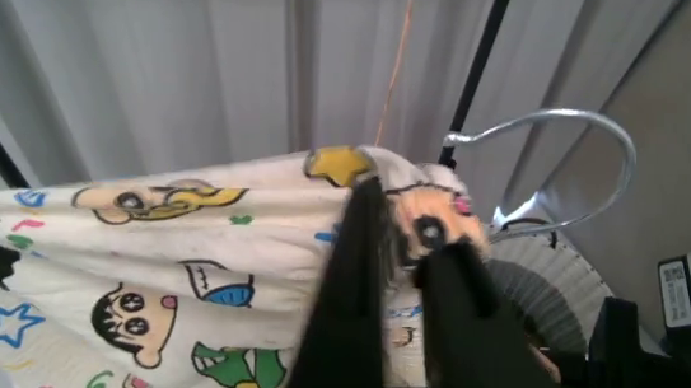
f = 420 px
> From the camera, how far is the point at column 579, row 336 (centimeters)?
I'd say 106.8 centimeters.
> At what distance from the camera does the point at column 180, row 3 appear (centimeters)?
Around 89.8 centimeters.
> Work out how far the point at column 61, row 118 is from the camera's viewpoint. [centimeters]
Roughly 102.5 centimeters from the viewpoint.
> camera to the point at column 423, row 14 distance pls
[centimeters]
Depth: 103.8 centimeters.
